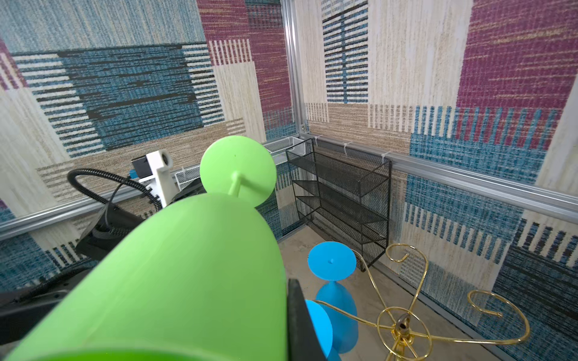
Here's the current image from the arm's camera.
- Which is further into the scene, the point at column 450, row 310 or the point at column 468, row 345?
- The point at column 450, row 310
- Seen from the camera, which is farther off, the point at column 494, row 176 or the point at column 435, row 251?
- The point at column 435, row 251
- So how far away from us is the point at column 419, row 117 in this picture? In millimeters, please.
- About 469mm
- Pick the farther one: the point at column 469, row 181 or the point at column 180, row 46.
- The point at column 180, row 46
